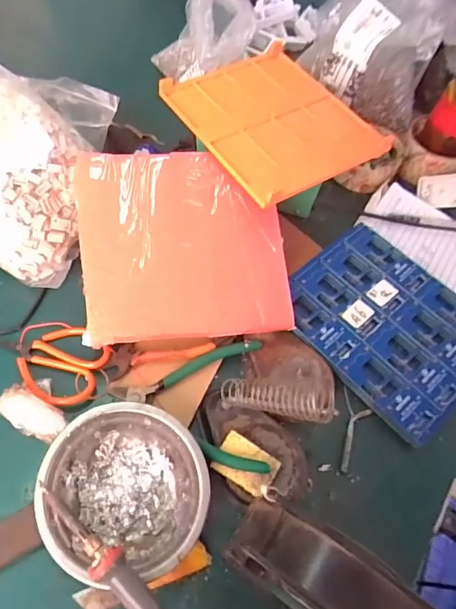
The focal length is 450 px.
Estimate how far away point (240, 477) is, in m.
0.37
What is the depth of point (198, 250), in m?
0.43
